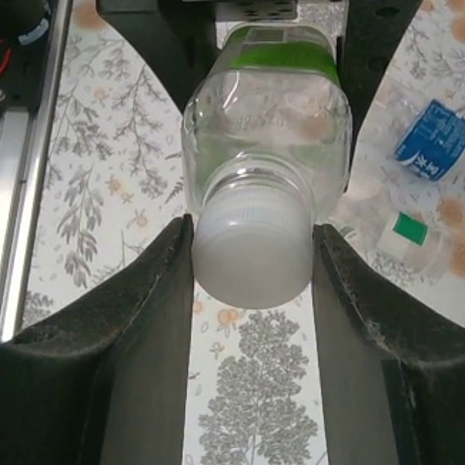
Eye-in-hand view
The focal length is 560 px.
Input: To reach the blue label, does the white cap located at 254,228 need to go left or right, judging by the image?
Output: Right.
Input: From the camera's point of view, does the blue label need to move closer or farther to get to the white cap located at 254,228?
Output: Closer.
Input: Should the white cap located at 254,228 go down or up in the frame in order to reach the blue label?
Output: Up.
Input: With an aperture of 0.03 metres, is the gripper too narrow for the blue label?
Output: Yes.
